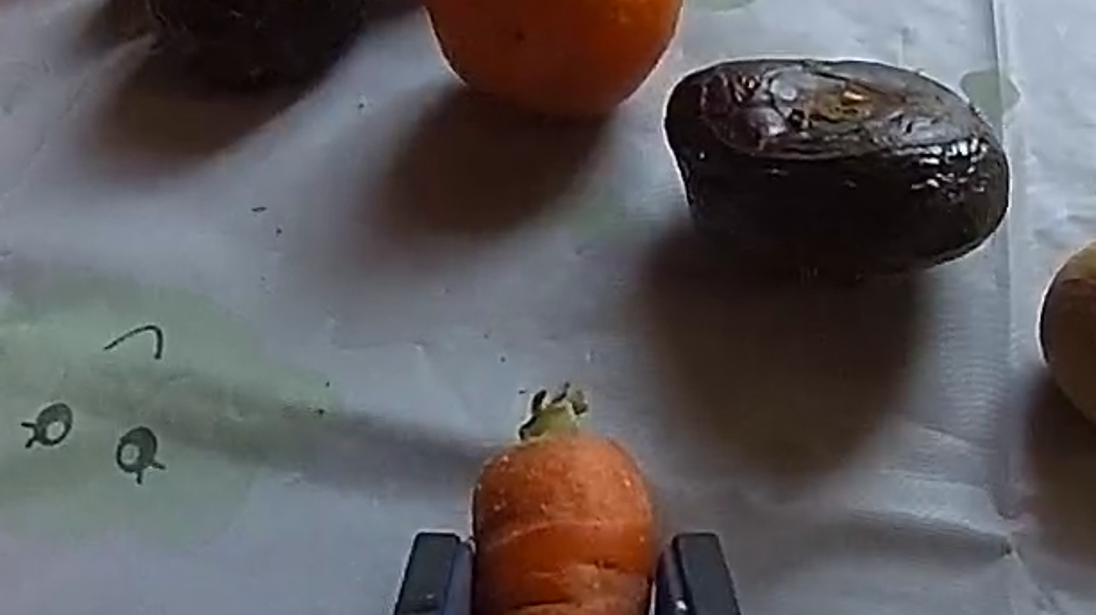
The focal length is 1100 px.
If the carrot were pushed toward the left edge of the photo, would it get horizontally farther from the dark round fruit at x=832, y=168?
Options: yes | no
yes
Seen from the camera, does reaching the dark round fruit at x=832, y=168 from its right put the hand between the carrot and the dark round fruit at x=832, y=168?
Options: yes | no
no
